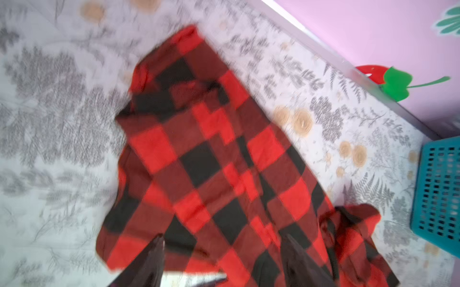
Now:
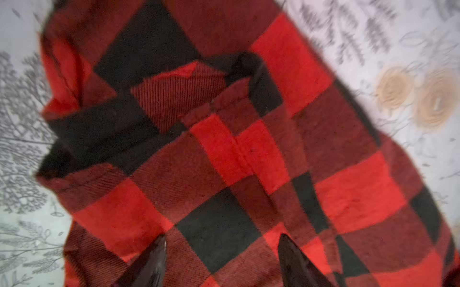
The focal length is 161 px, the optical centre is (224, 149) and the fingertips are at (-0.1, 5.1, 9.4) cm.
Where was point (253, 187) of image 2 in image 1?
[218, 140]
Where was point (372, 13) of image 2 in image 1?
[266, 83]
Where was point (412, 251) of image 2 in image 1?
[291, 178]
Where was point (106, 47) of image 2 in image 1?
[160, 71]
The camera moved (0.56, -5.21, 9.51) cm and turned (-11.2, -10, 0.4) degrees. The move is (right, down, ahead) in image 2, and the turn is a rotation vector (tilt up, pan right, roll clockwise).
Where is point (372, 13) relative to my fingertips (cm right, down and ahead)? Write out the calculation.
Same point in image 1: (266, 83)
Lens distortion: small
Without the rotation = (266, 83) rotated by (11.2, 10, -0.4) degrees = (304, 36)
Shift in x = 304 - 372 = -68 px
Pixels from centre = 304 - 224 = 80 px
Depth = (focal length · move right - pixels from centre · move ahead) / shift = (161 · 0.56 - 80 · 9.51) / (-68) = (90.16 - 760.8) / (-68) = -670.64 / (-68) = 9.9 cm
Right of the camera ≈ 9.1 cm
Down from the camera ≈ -7.8 cm
Offset = (right, down, depth) - fingertips = (9.1, -7.8, 9.9) - (-0.1, 5.1, 9.4) = (9.2, -12.9, 0.5) cm
Would closing now pinch that exact spot? no
